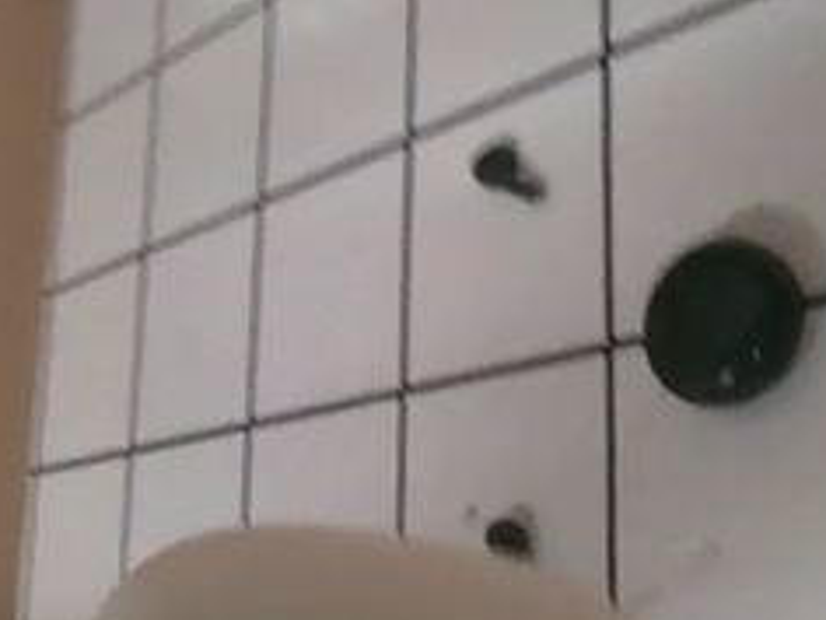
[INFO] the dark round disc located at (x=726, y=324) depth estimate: 38 centimetres.
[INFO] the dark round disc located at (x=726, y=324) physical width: 5 centimetres.
